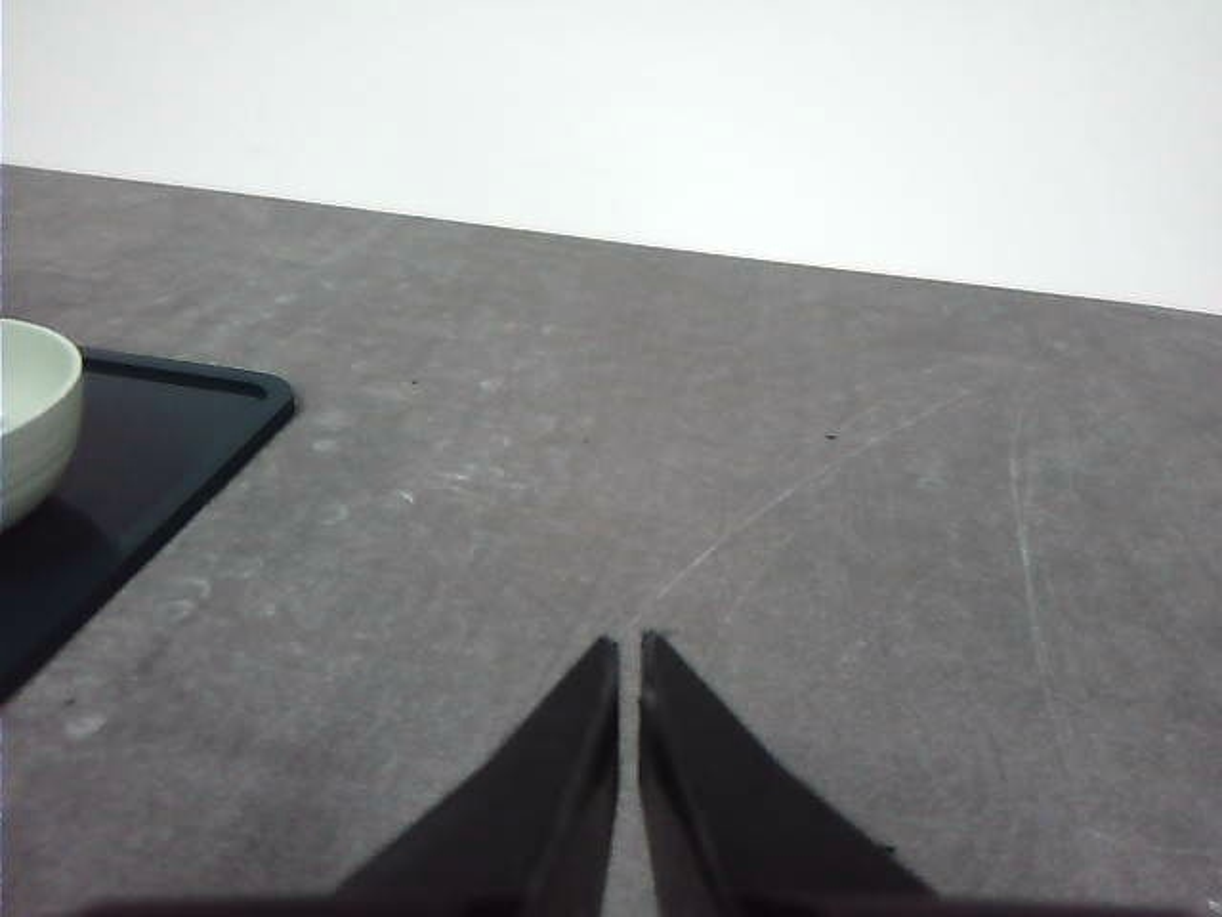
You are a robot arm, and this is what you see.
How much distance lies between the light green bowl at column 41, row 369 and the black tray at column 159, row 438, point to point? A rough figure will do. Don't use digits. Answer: six centimetres
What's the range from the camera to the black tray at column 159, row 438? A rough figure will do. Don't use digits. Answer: thirty-nine centimetres
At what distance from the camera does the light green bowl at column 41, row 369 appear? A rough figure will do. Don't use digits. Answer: thirty-four centimetres
